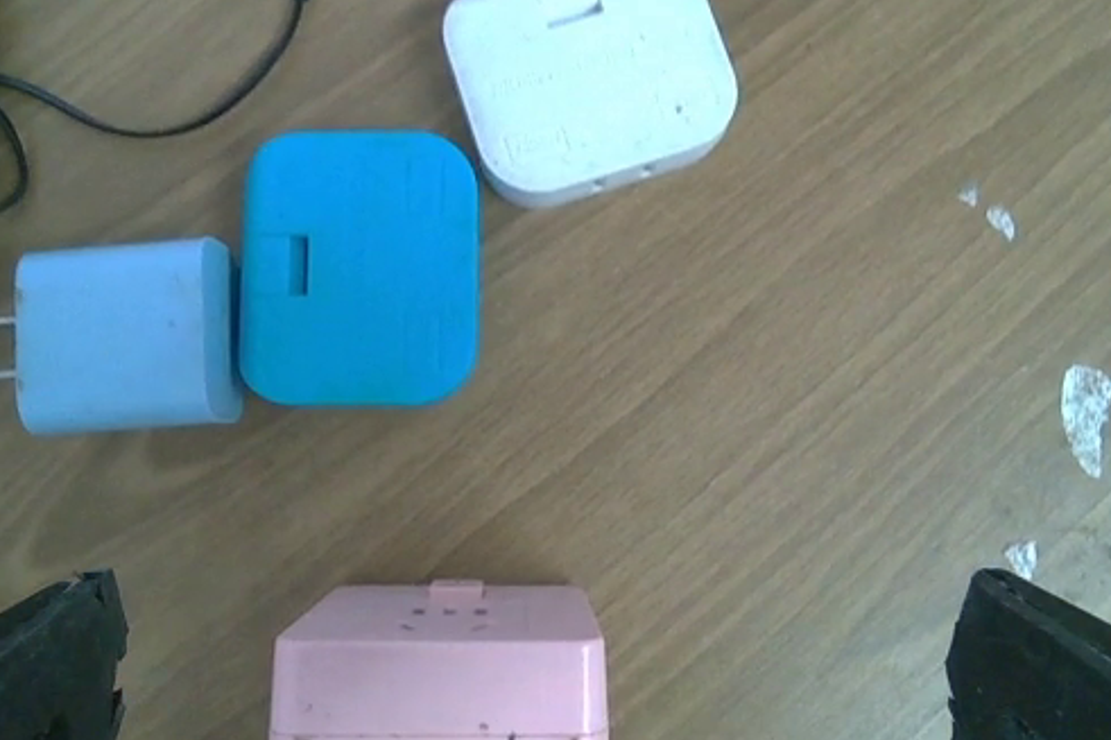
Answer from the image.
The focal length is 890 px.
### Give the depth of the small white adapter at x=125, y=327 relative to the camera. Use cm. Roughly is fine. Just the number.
19

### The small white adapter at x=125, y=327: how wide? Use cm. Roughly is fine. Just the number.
5

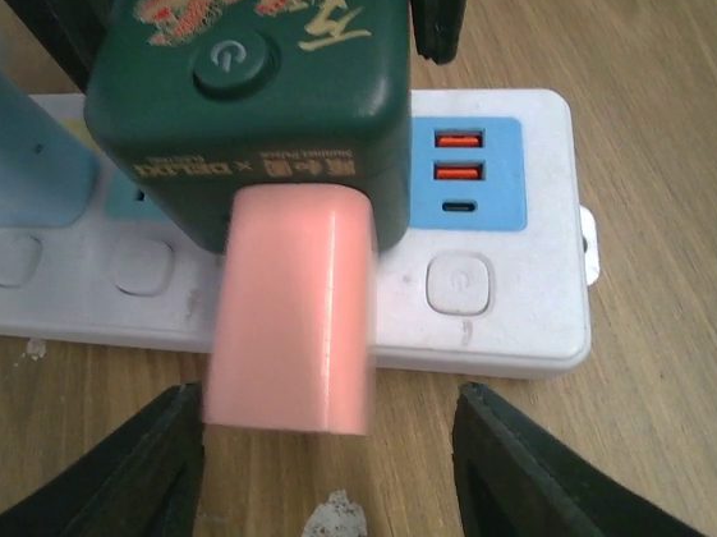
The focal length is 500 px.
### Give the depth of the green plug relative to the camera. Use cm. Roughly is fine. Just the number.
8

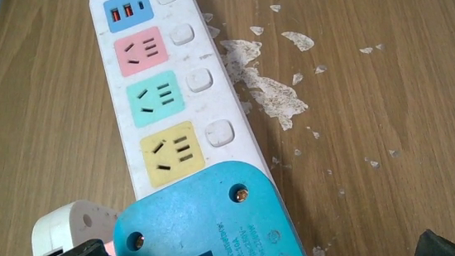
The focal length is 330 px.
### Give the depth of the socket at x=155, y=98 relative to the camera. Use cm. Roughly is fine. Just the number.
21

